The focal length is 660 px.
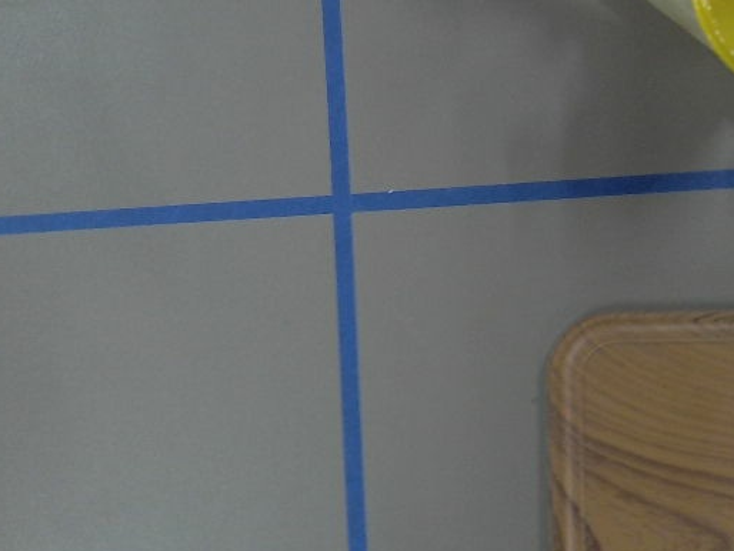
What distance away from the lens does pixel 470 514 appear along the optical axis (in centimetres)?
35.4

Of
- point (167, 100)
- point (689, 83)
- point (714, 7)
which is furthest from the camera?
point (167, 100)

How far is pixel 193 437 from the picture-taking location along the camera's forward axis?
366 millimetres

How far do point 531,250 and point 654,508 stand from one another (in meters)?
0.145

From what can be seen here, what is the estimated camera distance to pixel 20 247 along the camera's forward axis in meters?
0.375

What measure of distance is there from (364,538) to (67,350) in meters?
0.192

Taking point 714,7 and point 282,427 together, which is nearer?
point 714,7

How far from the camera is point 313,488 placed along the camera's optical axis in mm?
361

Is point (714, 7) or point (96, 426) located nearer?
point (714, 7)

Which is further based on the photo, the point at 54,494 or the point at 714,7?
the point at 54,494

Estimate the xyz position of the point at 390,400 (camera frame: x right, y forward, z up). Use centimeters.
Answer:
(1.3, 35.7, -6.7)

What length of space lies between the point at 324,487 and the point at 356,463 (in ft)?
0.070

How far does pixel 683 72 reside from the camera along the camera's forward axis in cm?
34.1

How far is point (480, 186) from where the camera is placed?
353 millimetres

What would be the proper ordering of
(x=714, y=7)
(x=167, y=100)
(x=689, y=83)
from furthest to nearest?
(x=167, y=100), (x=689, y=83), (x=714, y=7)

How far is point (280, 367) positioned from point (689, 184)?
23.9 cm

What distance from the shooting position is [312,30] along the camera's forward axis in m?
0.361

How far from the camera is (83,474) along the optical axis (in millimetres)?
372

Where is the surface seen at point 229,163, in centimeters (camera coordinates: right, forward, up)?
(-7.5, 36.5, 6.1)

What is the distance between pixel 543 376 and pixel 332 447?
0.392 feet

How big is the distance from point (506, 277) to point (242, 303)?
5.65 inches

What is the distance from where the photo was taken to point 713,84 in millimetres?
340

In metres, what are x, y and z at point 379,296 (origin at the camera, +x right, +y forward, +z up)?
(0.007, 0.358, -0.011)
